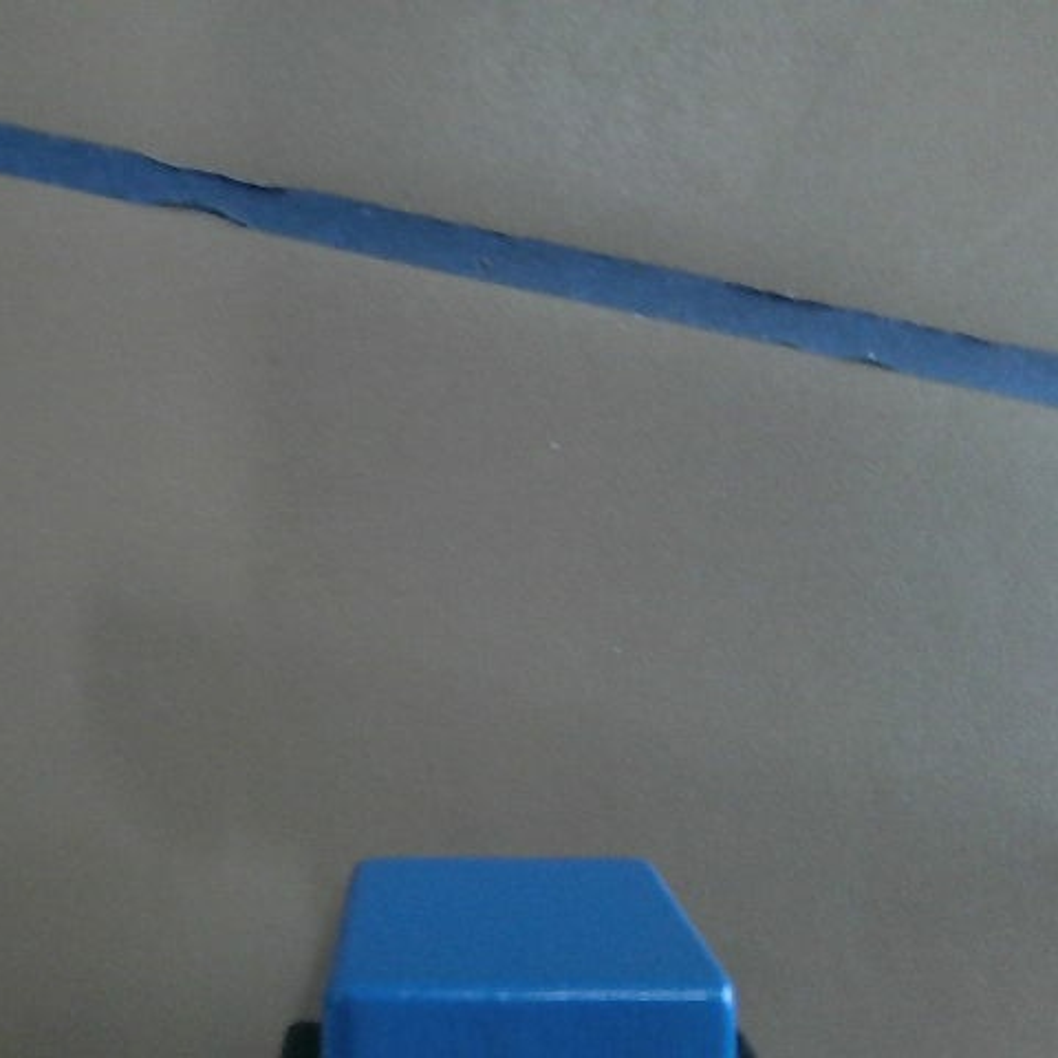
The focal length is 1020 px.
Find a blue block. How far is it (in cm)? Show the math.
Location: (463, 957)
Opposite edges: (336, 958), (713, 958)
Span in the image = 713 - 336 = 377 px
True span: about 4.8 cm
Depth = focal length * true span / span in the image = 1020 * 4.8 / 377 = 13.0 cm
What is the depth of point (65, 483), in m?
0.196
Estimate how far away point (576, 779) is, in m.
0.194
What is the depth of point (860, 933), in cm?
19.3
